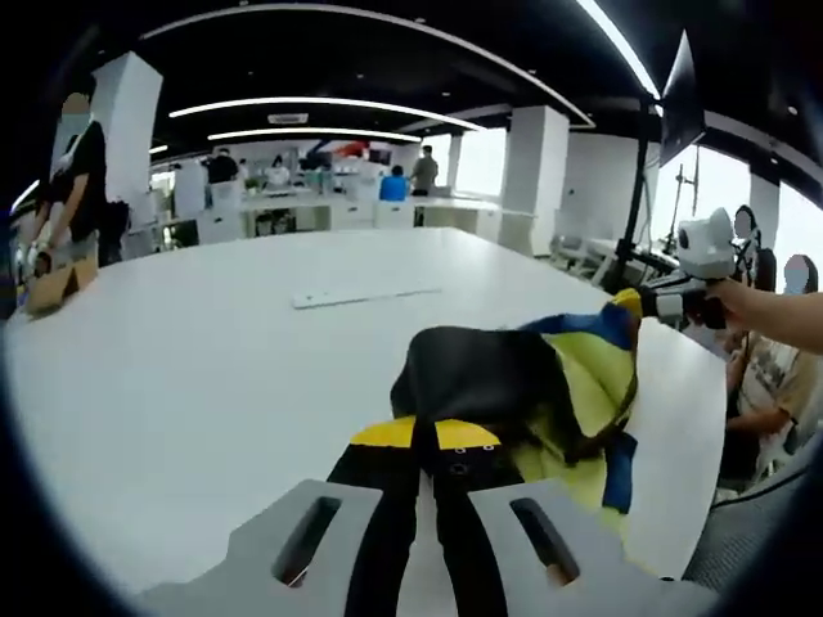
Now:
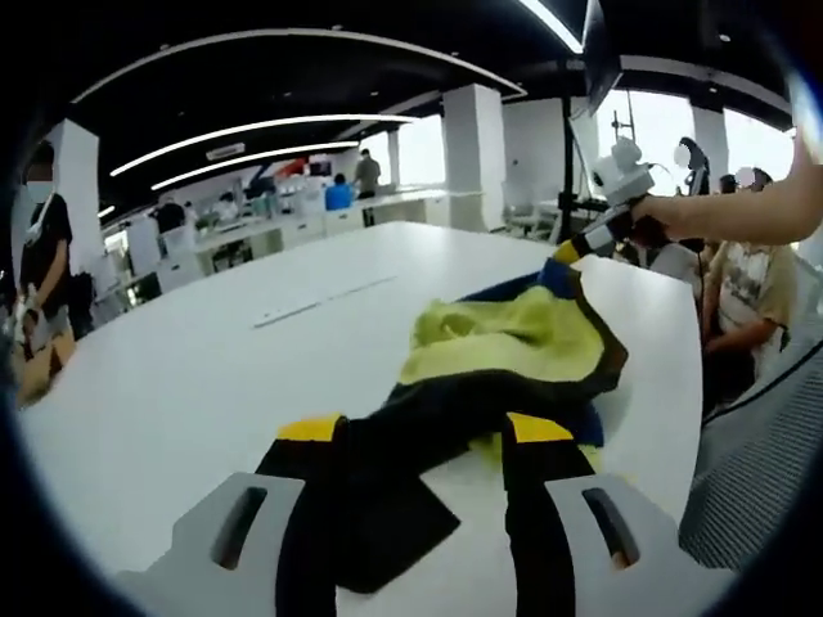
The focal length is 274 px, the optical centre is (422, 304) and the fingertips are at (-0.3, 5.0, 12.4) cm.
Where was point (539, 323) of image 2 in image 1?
[581, 365]
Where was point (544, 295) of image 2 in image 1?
[594, 339]
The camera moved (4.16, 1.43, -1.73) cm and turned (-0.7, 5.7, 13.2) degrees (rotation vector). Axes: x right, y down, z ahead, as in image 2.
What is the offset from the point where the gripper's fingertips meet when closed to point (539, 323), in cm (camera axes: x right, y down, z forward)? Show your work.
Same point in image 1: (581, 365)
Lens distortion: too large to triangulate
Estimated depth ~ 28.2 cm
Right of the camera ~ 12.9 cm
Down from the camera ~ 2.0 cm
From the fingertips = (right, down, depth) - fingertips = (12.9, 2.0, 28.2) - (-0.3, 5.0, 12.4) = (13.2, -3.0, 15.8) cm
Is that point where the fingertips would close? no
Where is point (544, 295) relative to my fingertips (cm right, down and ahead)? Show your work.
Same point in image 1: (594, 339)
Lens distortion: too large to triangulate
Estimated depth ~ 29.3 cm
Right of the camera ~ 14.0 cm
Down from the camera ~ -1.1 cm
From the fingertips = (right, down, depth) - fingertips = (14.0, -1.1, 29.3) - (-0.3, 5.0, 12.4) = (14.3, -6.1, 16.9) cm
Is that point where the fingertips would close? no
